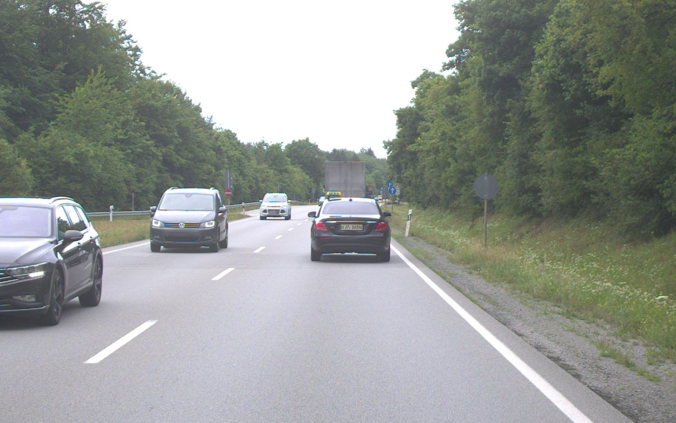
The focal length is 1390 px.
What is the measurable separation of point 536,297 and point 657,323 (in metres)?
5.15

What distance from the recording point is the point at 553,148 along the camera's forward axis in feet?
140

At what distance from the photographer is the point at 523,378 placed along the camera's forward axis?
11.5 m

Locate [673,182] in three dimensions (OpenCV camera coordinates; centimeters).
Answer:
(719, -62, 2971)

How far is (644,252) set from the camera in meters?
28.4

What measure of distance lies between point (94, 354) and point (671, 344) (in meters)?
5.92

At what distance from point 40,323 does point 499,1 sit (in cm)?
3397

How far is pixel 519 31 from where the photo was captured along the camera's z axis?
1782 inches

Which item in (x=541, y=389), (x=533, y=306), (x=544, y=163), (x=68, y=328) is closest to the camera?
(x=541, y=389)

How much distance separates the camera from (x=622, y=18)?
64.9 feet

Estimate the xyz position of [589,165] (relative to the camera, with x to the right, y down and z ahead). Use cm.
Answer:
(683, -124, 3767)

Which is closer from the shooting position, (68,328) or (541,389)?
(541,389)

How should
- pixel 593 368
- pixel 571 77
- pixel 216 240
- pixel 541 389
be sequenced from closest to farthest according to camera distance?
pixel 541 389 < pixel 593 368 < pixel 571 77 < pixel 216 240

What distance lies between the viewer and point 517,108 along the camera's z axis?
159 ft

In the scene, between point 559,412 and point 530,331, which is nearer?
point 559,412

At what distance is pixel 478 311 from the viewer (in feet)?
59.0

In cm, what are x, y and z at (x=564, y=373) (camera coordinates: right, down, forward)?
(192, 136, 1173)

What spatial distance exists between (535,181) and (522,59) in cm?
444

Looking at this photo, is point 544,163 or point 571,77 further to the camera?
point 544,163

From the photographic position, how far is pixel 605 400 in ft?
33.7

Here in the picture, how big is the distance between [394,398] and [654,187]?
20.8m

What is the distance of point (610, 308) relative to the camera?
62.0 feet

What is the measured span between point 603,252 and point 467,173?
38.7 m
